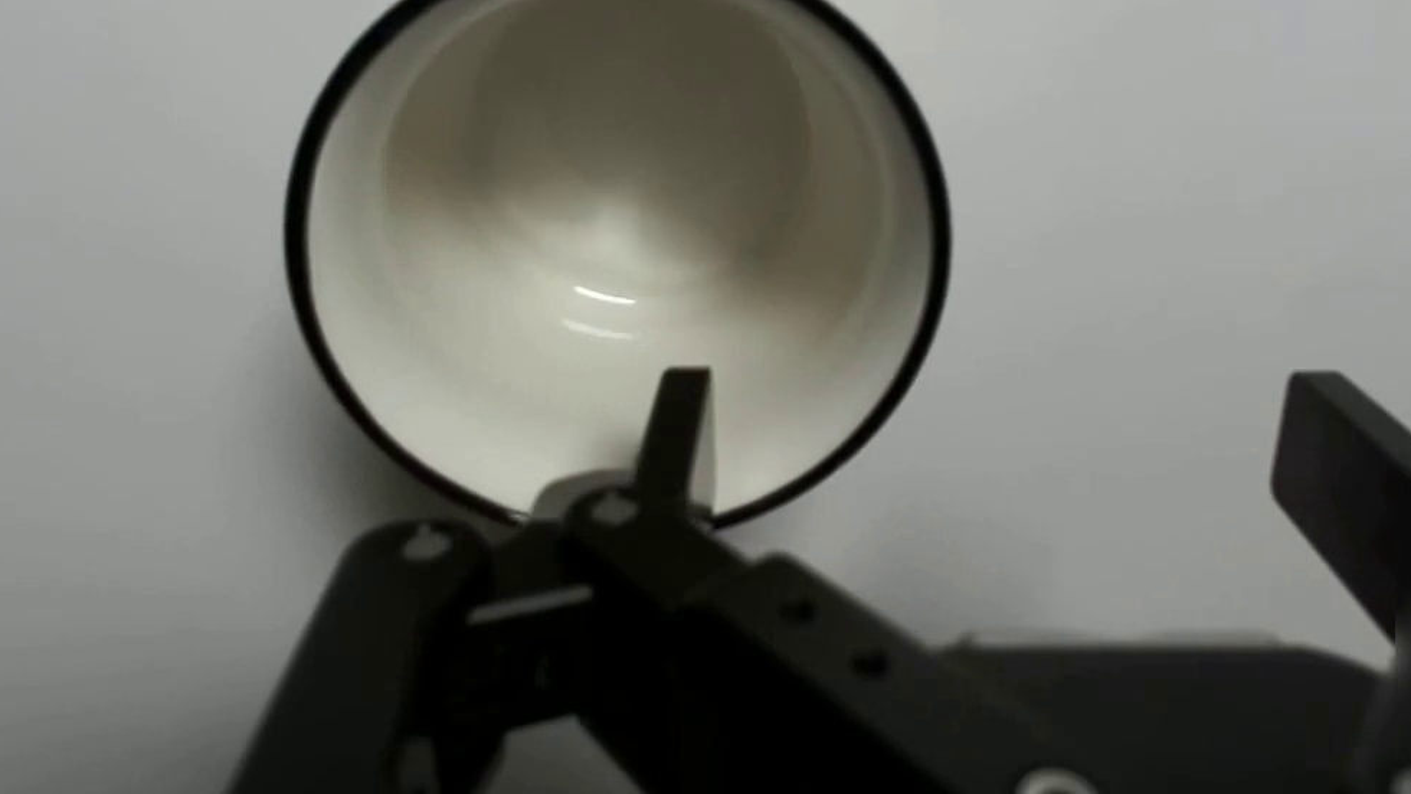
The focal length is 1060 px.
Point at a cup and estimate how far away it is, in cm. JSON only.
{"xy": [616, 186], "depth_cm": 23.4}
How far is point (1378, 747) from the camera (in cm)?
7.4
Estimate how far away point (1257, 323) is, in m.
0.272
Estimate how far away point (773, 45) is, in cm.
22.1
